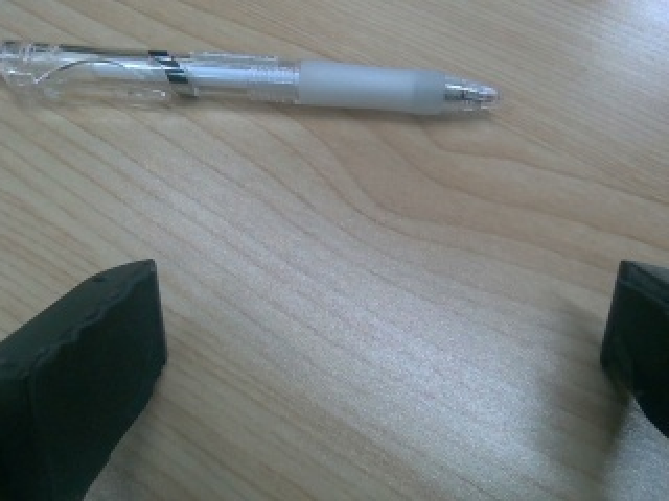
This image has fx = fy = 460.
Pixel (667,157) vs pixel (82,30): is the first one farther from the camera? Answer yes or no.
No
The pen at (235,80) vs pixel (214,24): is the first one farther from the camera? Answer yes or no.
No
Pixel (471,72) vs pixel (366,209): is the first one farther from the camera? Answer yes or no.
Yes
Checking: how far is pixel (228,90) from my camera right now?
The photo places pixel (228,90) at a depth of 125 millimetres.
what is distance of pixel (203,82) to the camera
Pixel (203,82) sits 124 millimetres from the camera.
what is distance between pixel (228,90) and the pen at (235,80)
The distance of pixel (228,90) from the pen at (235,80) is about 3 millimetres.
Measure pixel (667,157) to pixel (82,30), straight line.
The real-world distance between pixel (667,157) and pixel (82,30) is approximately 179 millimetres.
